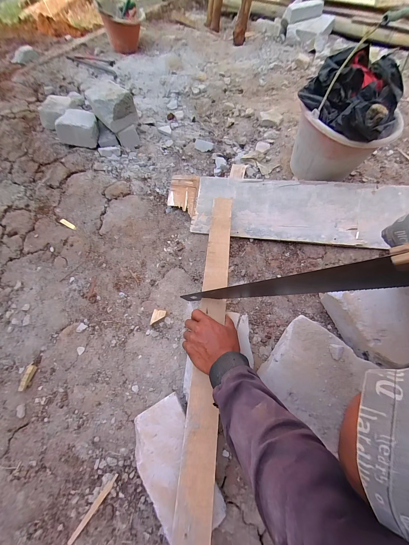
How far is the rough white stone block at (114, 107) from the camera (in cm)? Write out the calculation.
Opposite edges: (100, 81), (124, 129)
True size ~ 21.1 cm
Size in the image = sqrt((124 - 100)**2 + (129 - 81)**2) = 54 px
Focal length ~ 220 px
Distance from the camera = focal length * true size / size in the image = 220 * 21.1 / 54 = 86.0 cm
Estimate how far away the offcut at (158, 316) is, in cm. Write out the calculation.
Opposite edges: (149, 325), (166, 310)
True size ~ 5.6 cm
Size in the image = sqrt((166 - 149)**2 + (325 - 310)**2) = 23 px
Distance from the camera = focal length * true size / size in the image = 220 * 5.6 / 23 = 53.6 cm
